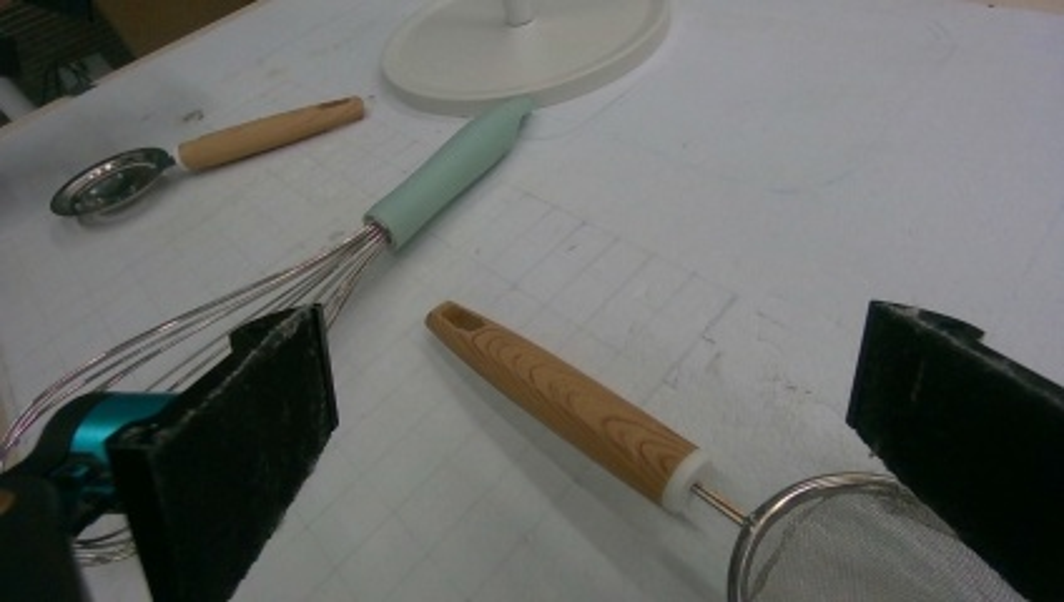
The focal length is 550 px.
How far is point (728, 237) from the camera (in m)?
0.231
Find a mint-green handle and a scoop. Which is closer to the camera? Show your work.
Mint-green handle: pixel (475, 149), depth ≈ 27.9 cm
Scoop: pixel (119, 179), depth ≈ 35.8 cm
Comparison: 27.9 < 35.8
Closer: mint-green handle
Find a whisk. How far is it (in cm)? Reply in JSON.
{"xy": [319, 282], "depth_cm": 25.8}
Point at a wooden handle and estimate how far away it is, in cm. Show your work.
Position in the image: (257, 136)
Opposite edges: (182, 159), (363, 105)
Span in pixels = √((363 − 182)² + (159 − 105)²) = 189 px
Actual span ≈ 11.8 cm
Distance = focal length × actual span ÷ span in pixels = 550 × 11.8 ÷ 189 = 34.3 cm
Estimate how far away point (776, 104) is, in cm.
28.4
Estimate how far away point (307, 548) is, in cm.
17.9
